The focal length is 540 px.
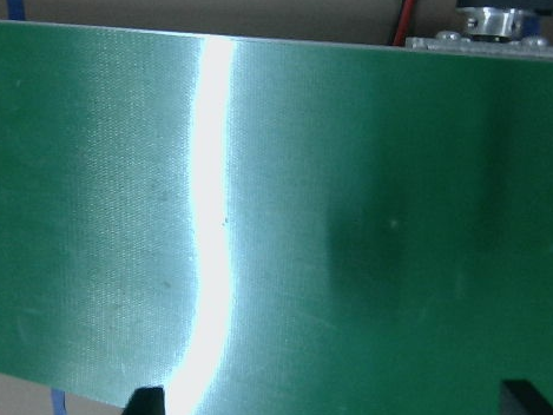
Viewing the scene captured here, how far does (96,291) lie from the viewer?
0.219 meters

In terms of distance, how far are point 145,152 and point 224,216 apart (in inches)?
1.47

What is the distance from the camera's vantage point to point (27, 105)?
0.210 meters

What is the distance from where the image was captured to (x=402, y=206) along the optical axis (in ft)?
0.567

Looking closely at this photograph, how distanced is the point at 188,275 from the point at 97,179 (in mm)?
50

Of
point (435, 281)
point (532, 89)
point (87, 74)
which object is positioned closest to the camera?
point (532, 89)

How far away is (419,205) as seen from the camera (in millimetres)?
171

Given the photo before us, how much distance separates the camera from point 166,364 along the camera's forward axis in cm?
21.5

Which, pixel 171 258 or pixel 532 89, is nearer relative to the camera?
pixel 532 89

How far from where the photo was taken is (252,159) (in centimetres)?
18.6

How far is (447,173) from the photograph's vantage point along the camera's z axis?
0.545ft

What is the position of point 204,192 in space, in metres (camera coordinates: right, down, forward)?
(-0.025, -0.005, 0.194)

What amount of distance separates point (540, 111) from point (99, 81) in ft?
0.484

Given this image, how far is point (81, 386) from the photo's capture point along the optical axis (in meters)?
0.231

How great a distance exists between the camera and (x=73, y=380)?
23.2 centimetres

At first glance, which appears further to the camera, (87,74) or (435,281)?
(87,74)

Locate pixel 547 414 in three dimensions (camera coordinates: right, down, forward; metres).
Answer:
(0.062, 0.047, 0.124)

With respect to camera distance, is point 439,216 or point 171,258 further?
point 171,258

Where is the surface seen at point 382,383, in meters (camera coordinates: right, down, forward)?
(0.037, 0.061, 0.188)

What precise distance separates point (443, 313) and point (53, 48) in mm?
166

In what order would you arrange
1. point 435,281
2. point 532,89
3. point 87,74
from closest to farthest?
point 532,89
point 435,281
point 87,74

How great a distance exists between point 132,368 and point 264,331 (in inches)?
2.38

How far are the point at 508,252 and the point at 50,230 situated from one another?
17.0 cm
